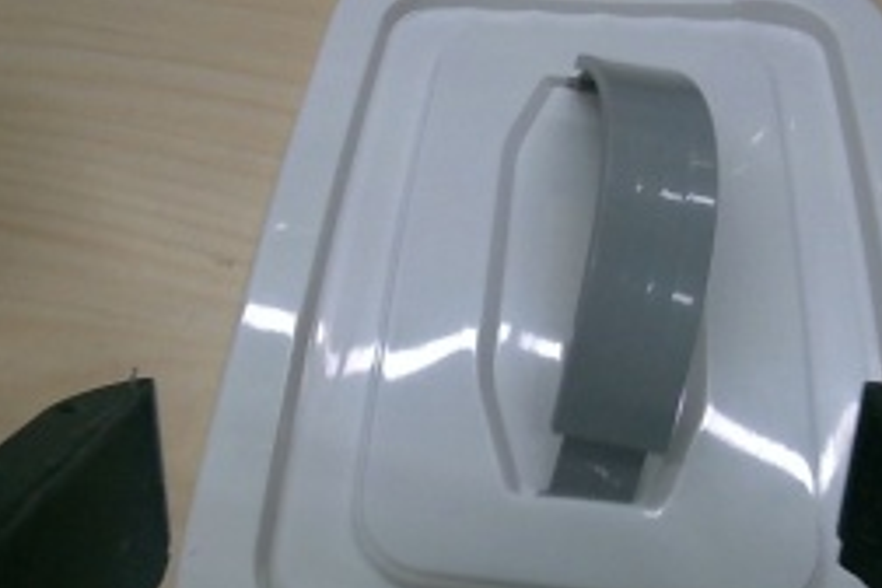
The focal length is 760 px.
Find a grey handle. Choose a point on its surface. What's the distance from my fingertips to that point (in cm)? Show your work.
Where the fingertips would meet: pixel (492, 418), depth ~ 11.2 cm
Grey handle: pixel (645, 292), depth ~ 15.2 cm
Forward = object depth - fingertip depth = 15.2 - 11.2 = 4.0 cm
Right of the fingertips ~ 3.4 cm
Down from the fingertips ~ -2.2 cm
Distance = sqrt(forward**2 + right**2 + down**2) = sqrt(4.0**2 + 3.4**2 + (-2.2)**2) = 5.7 cm
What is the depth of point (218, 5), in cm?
25.9
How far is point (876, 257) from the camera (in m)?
0.19
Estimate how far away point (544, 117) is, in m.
0.22
